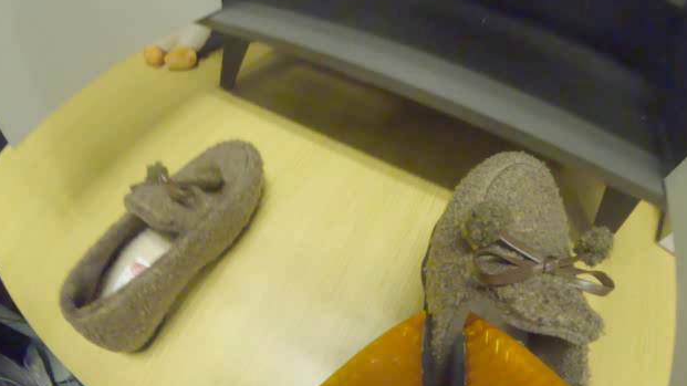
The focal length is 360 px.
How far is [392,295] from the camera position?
0.838 feet

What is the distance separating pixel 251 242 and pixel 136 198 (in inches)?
4.08

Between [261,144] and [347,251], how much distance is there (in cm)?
15.2

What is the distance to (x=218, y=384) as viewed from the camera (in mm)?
210

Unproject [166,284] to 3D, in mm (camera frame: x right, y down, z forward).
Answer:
(-123, 68, 210)

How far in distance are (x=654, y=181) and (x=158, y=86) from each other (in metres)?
0.550

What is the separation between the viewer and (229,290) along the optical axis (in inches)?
10.07

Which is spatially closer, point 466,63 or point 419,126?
point 466,63

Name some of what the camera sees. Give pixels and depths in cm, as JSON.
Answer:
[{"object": "bottom shelf", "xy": [458, 85], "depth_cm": 23.9}]

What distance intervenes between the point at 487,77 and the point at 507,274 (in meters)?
0.190

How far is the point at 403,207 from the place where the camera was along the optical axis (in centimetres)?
30.4

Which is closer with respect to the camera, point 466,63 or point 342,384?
point 342,384

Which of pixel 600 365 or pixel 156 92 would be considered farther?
pixel 156 92

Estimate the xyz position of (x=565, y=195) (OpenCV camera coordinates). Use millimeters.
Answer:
(228, 5, 316)

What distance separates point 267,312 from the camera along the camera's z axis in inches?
9.70

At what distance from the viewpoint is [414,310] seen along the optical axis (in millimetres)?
248

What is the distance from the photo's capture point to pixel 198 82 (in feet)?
1.360

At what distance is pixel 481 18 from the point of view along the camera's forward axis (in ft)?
1.071
